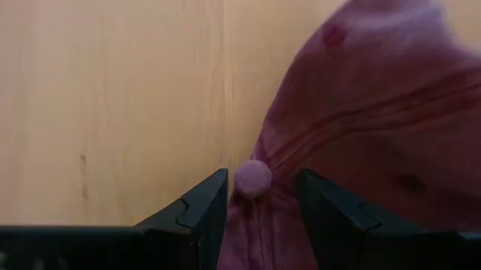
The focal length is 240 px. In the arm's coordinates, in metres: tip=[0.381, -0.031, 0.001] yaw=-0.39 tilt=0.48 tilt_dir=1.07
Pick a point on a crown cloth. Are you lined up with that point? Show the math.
Crown cloth: pixel (247, 225)
Going straight down, the gripper lands at: (265, 179)
Gap right in the picture ≈ -0.008 m
Gap up in the picture ≈ -0.020 m
Picture right, in the arm's axes = (cos(yaw), sin(yaw)) = (cos(-0.39), sin(-0.39)) = (0.925, -0.380)
Picture up, in the arm's axes = (-sin(yaw), cos(yaw)) = (0.380, 0.925)
Move = gap right × picture right + gap up × picture up = -0.008 × (0.925, -0.380) + (-0.020) × (0.380, 0.925) = (-0.015, -0.015) m
Goal = tip + move = (0.381, -0.031) + (-0.015, -0.015) = (0.366, -0.046) m
Distance to move = √((-0.015)² + (-0.015)²) = 0.021 m
Lined up (within 0.02 m)? 0.021 ≥ 0.02, so no
